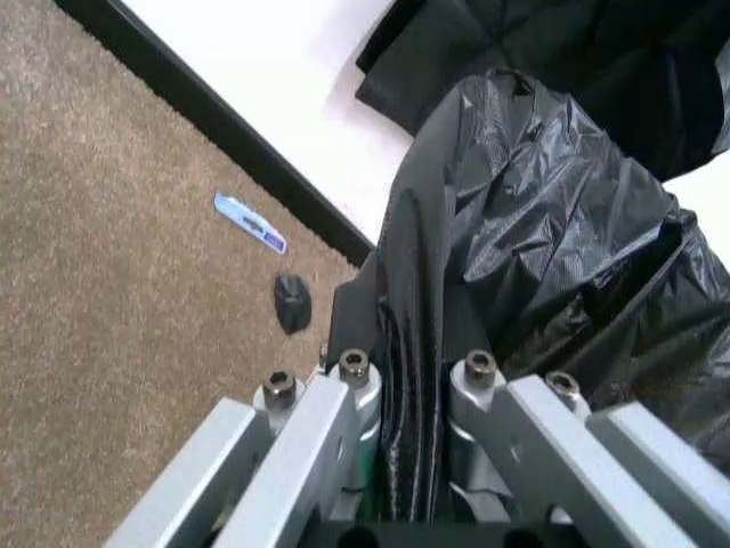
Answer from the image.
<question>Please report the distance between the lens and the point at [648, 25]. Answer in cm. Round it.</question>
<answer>Approximately 34 cm.</answer>
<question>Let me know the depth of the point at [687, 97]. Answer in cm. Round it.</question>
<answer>About 32 cm from the camera.</answer>
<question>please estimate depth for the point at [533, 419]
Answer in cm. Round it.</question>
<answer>7 cm, roughly.</answer>
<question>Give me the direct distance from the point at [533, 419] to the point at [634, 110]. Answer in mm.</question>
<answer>I'd say 407 mm.</answer>
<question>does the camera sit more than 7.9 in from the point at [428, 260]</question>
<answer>no</answer>
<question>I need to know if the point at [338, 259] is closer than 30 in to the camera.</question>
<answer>yes</answer>
